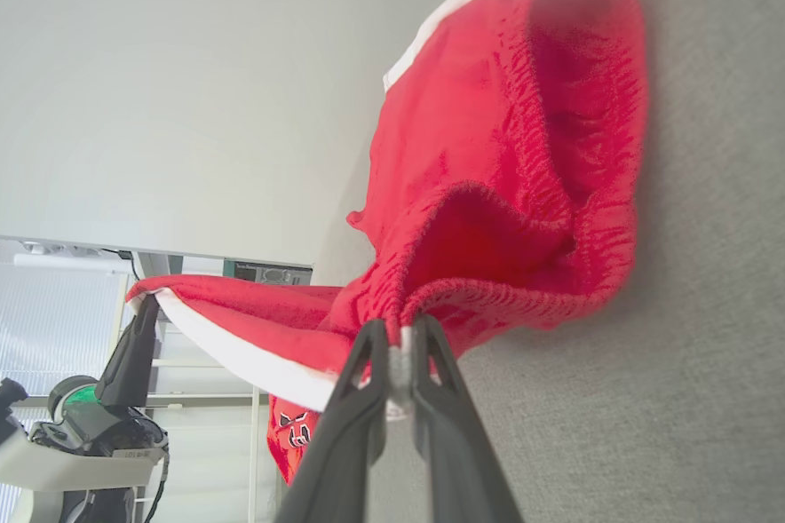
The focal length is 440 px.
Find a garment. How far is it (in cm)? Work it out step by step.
Position in the image: (495, 219)
Edge pixels: (266, 390), (642, 42)
Size in the image = √((642 − 266)² + (390 − 42)²) = 512 px
Real size ≈ 16.7 cm
Distance from the camera = focal length × real size / size in the image = 440 × 16.7 / 512 = 14.4 cm
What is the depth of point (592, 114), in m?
0.16
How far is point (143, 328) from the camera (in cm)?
30.6
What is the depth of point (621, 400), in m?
0.14
